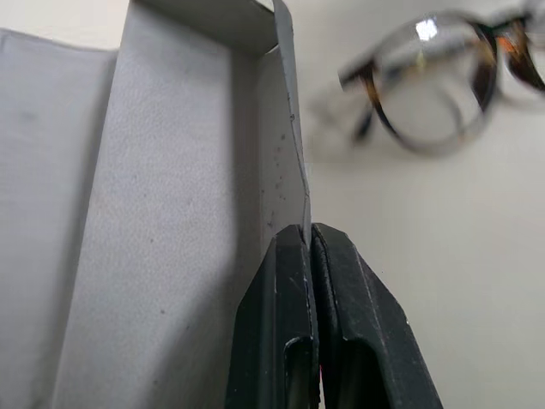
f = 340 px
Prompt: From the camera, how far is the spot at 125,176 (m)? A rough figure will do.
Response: Around 0.10 metres.

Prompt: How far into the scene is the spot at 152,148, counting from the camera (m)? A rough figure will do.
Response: Approximately 0.11 metres.

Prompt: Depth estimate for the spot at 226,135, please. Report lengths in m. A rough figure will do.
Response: Roughly 0.12 metres from the viewpoint.

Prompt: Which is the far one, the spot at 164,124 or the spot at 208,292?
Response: The spot at 164,124.

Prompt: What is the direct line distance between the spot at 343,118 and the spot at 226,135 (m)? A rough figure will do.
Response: roughly 0.05 metres

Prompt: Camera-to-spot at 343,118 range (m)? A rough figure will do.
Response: Roughly 0.14 metres.

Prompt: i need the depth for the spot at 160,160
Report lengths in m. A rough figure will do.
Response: It's about 0.11 metres away.

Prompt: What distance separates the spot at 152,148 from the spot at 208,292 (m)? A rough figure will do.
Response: ~0.05 metres

